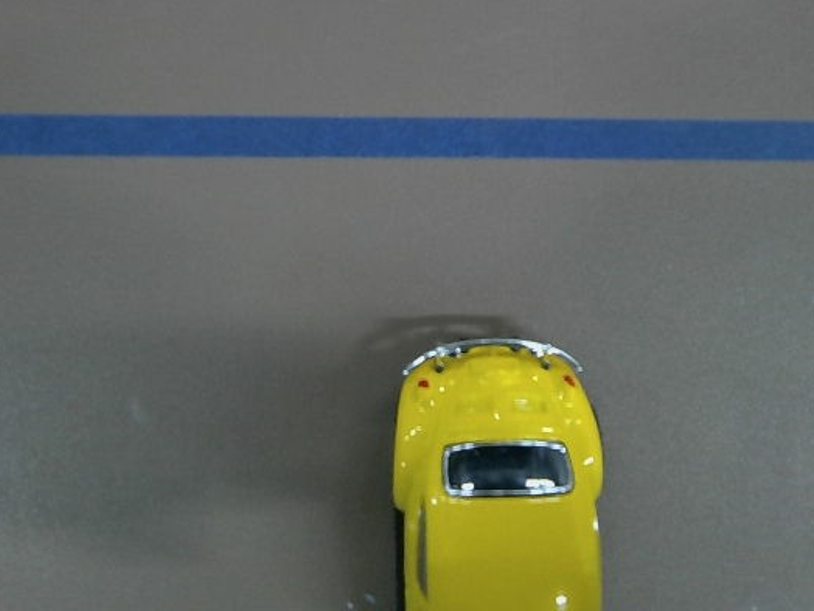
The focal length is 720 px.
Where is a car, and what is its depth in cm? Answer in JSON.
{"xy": [499, 470], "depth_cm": 14.1}
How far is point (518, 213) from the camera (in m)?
0.18
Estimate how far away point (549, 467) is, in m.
0.14
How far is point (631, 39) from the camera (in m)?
0.18
